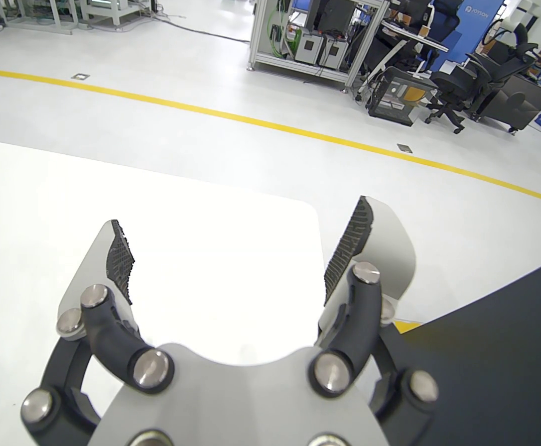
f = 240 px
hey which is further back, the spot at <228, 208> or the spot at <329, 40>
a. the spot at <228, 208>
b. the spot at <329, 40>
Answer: b
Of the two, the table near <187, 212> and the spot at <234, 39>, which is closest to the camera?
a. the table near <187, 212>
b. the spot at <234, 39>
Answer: a
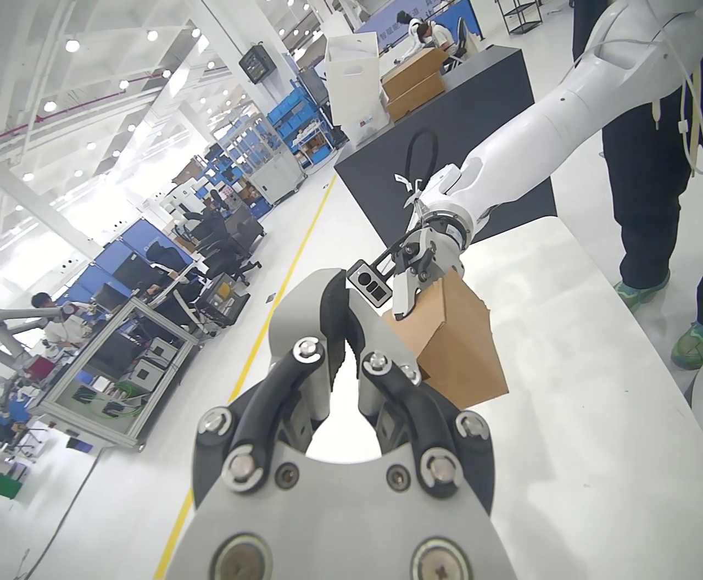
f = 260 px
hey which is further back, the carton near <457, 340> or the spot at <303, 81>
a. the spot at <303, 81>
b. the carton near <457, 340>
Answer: a
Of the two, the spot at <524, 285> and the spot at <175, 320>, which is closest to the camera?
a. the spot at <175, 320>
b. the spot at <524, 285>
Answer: b
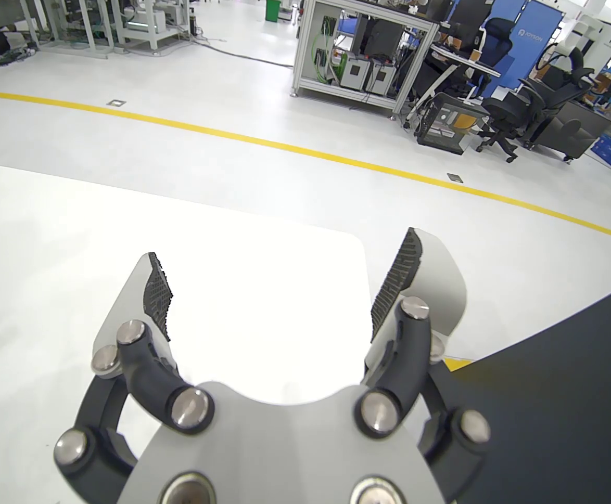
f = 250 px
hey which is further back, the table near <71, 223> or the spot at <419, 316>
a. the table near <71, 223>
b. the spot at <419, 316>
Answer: a
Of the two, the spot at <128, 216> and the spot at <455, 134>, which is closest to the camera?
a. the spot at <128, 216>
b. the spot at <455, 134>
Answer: a
